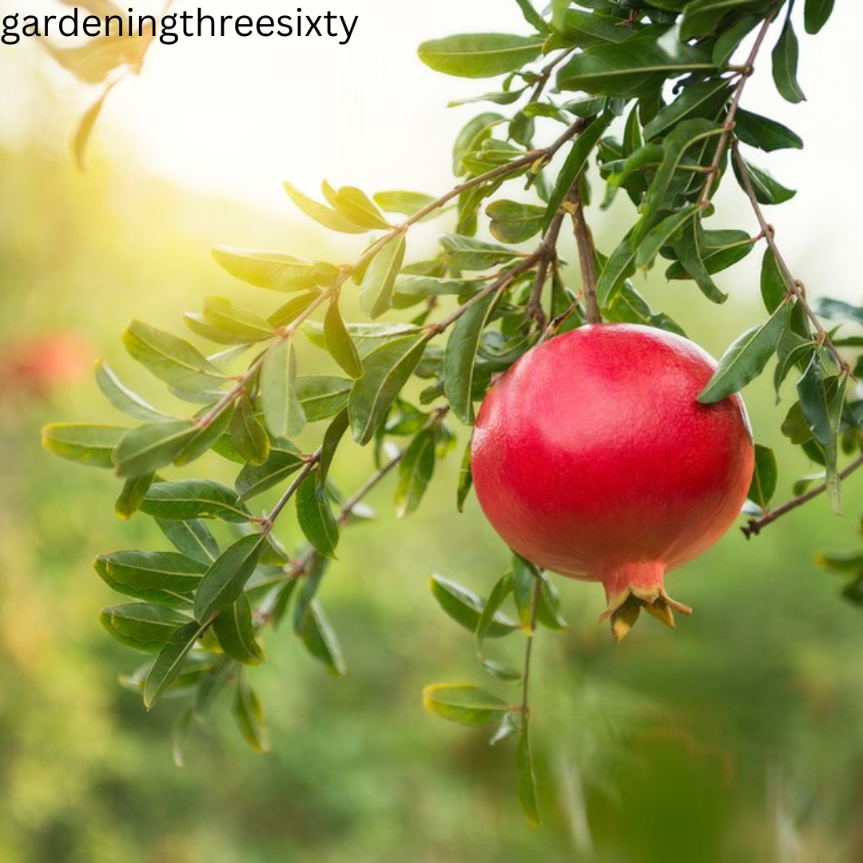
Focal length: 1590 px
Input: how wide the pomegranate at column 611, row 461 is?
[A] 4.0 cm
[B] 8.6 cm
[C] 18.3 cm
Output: [B]
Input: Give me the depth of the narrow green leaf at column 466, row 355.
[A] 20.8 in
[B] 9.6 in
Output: [A]
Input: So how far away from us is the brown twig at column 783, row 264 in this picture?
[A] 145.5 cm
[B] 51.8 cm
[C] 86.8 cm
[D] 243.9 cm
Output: [B]
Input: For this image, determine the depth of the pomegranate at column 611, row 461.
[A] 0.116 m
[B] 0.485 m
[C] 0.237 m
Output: [B]
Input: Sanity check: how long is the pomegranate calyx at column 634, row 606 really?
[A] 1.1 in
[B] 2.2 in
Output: [A]
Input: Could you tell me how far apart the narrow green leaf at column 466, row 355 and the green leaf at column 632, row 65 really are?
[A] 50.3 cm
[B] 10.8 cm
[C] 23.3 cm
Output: [B]
